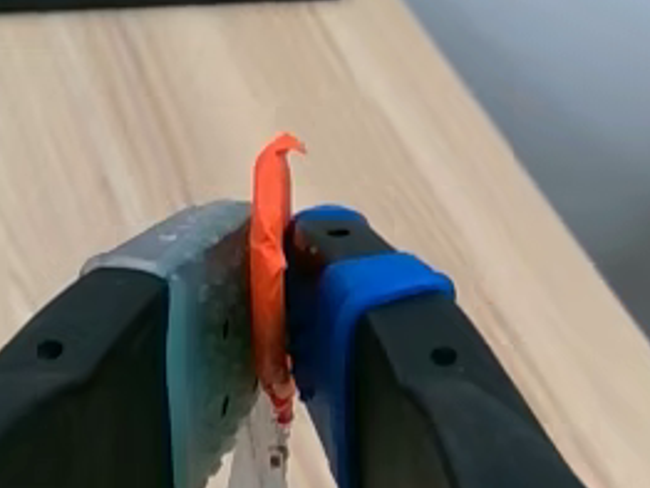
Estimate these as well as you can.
Prompt: In terms of depth, which comes first from the camera: pixel (586, 345) or pixel (241, 236)?
Response: pixel (241, 236)

Prompt: Estimate the distance from the camera to pixel (239, 167). Use centimeters. Roughly is fine. Leave out the unit.
Response: 57

Prompt: Of pixel (358, 40) and pixel (489, 261), is the latter farther from the camera? Answer yes or no.
Response: No

Prompt: Estimate how far from the lens pixel (249, 107) is. Use centimeters. Roughly is fine. Leave out the unit.
Response: 60

Prompt: So how far away from us is pixel (440, 296) in this picture in centimeters? Roughly is fine. Leave out the unit.
Response: 10

Prompt: What's the straight distance from pixel (586, 345) over to pixel (358, 40) in centimeters? Roughly is fine. Leave out the unit.
Response: 27

